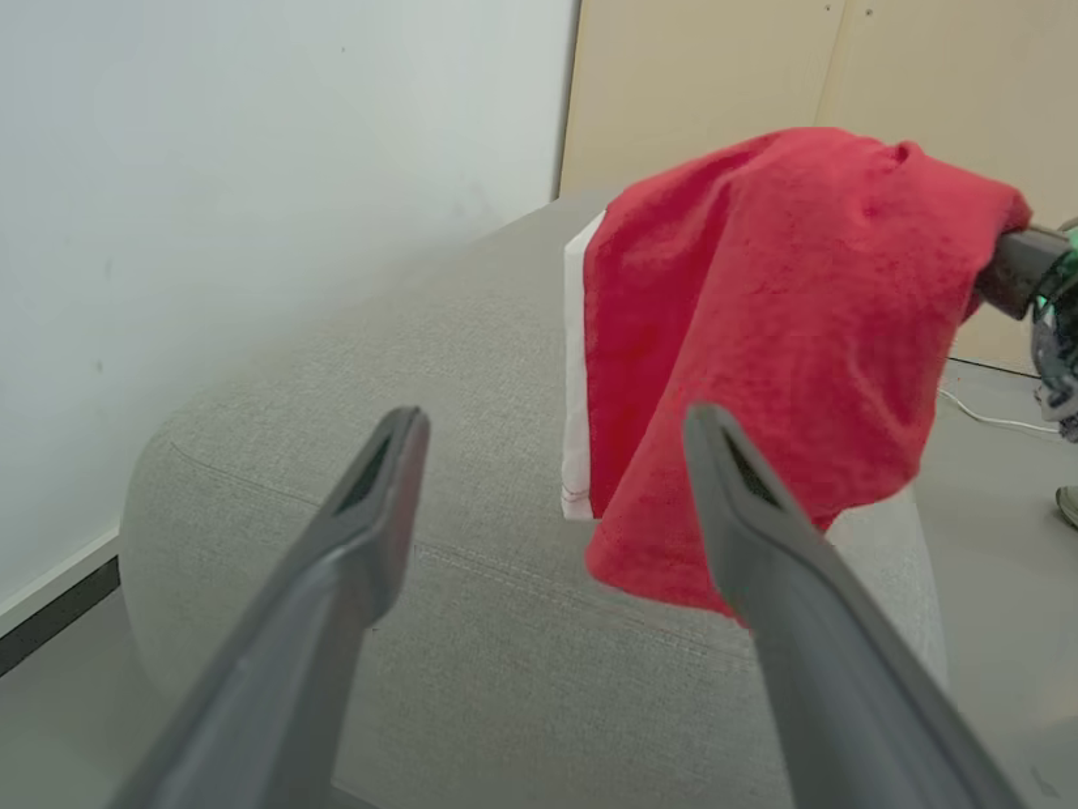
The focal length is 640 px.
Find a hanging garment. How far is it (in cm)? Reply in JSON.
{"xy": [775, 307], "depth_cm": 18.9}
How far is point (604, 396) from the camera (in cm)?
26.5
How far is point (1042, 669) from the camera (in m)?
0.754
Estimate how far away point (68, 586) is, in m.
0.644
